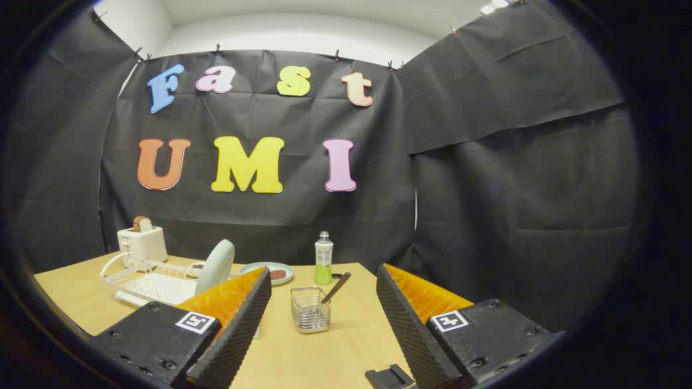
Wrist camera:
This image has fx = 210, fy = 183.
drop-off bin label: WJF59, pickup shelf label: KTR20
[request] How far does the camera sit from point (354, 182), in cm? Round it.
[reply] 110 cm
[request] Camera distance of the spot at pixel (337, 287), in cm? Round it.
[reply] 39 cm
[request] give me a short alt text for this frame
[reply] Wrist-camera view of an open gripper over a light wood table with kitchen items, in front of black curtains with colorful letters.
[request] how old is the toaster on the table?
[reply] Can't tell the toaster's age from a photo.
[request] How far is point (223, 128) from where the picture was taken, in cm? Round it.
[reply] 89 cm
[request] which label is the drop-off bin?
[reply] WJF59
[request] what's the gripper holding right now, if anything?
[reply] nothing, jaws are open
